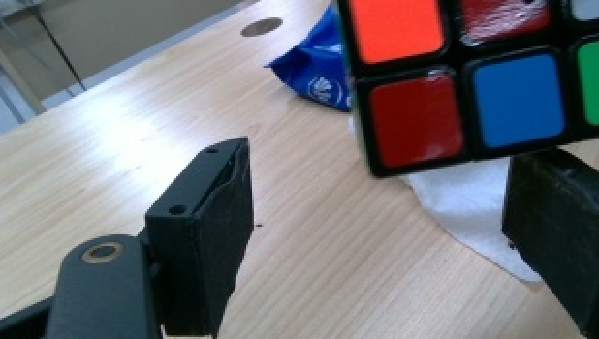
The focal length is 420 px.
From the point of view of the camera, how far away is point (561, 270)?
79 mm

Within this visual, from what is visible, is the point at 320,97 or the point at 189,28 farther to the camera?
the point at 189,28

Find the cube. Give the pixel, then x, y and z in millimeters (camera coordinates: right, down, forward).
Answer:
[510,55], at (40, -22, 77)

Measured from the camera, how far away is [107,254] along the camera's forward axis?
0.072 metres

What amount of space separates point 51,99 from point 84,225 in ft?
4.508

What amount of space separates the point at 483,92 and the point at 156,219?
2.54 inches

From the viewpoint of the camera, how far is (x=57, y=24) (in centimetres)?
136.8

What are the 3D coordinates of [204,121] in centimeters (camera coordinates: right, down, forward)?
(-7.5, -3.9, 34.4)

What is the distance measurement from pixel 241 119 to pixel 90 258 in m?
0.266

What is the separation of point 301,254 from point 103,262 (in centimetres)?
14.9

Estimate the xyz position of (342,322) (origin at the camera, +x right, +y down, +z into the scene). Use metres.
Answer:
(0.018, 0.064, 0.176)

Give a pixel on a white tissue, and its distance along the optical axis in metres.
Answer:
(470,210), 0.199 metres

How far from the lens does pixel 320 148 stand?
27.3cm

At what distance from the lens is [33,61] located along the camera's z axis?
137.5 centimetres

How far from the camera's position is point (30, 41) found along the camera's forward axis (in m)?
1.349

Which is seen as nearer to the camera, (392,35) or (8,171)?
(392,35)

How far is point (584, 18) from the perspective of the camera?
7.2 centimetres

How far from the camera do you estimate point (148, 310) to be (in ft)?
0.189

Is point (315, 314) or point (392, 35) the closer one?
point (392, 35)
